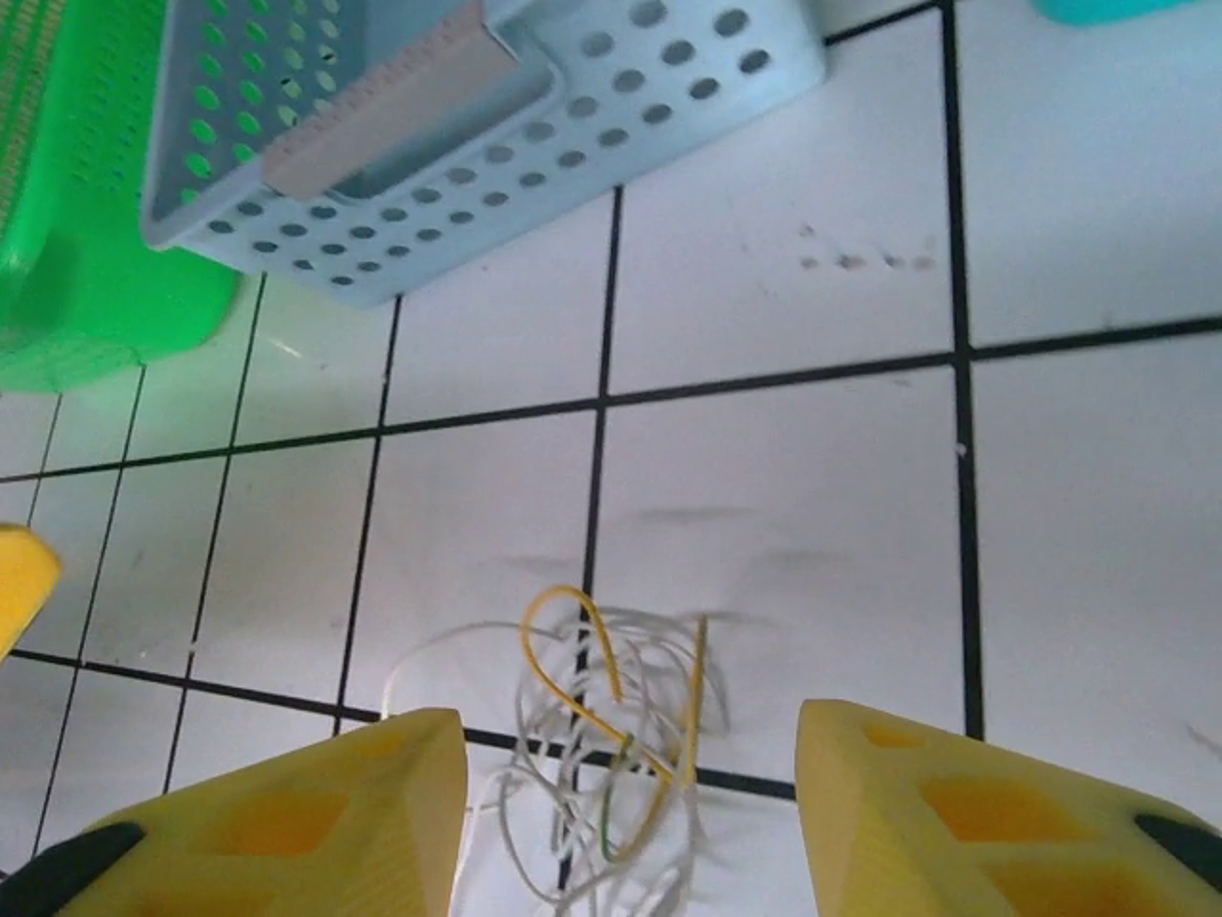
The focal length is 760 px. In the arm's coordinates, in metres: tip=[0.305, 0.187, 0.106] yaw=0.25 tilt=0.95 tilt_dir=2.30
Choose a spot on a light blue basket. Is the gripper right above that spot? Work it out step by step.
Light blue basket: at (600, 90)
Going straight down, the gripper lands at: (853, 737)
Gap right in the picture ~ -0.032 m
Gap up in the picture ~ 0.161 m
Picture right, in the arm's axes = (cos(yaw), sin(yaw)) = (cos(0.25), sin(0.25)) = (0.969, 0.247)
Picture up, in the arm's axes = (-sin(yaw), cos(yaw)) = (-0.247, 0.969)
Move = gap right * picture right + gap up * picture up = -0.032 * (0.969, 0.247) + 0.161 * (-0.247, 0.969) = (-0.071, 0.148) m
Goal = tip + move = (0.305, 0.187) + (-0.071, 0.148) = (0.234, 0.335) m
Length of the move = sqrt((-0.071)**2 + 0.148**2) = 0.164 m
Lined up (within 0.02 m)? 0.164 >= 0.02, so no
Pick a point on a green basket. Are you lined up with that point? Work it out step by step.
Green basket: at (96, 304)
Going straight down, the gripper lands at: (853, 737)
Gap right in the picture ~ -0.266 m
Gap up in the picture ~ 0.168 m
Picture right, in the arm's axes = (cos(yaw), sin(yaw)) = (cos(0.25), sin(0.25)) = (0.969, 0.247)
Picture up, in the arm's axes = (-sin(yaw), cos(yaw)) = (-0.247, 0.969)
Move = gap right * picture right + gap up * picture up = -0.266 * (0.969, 0.247) + 0.168 * (-0.247, 0.969) = (-0.299, 0.097) m
Goal = tip + move = (0.305, 0.187) + (-0.299, 0.097) = (0.006, 0.284) m
Length of the move = sqrt((-0.299)**2 + 0.097**2) = 0.314 m
Lined up (within 0.02 m)? 0.314 >= 0.02, so no
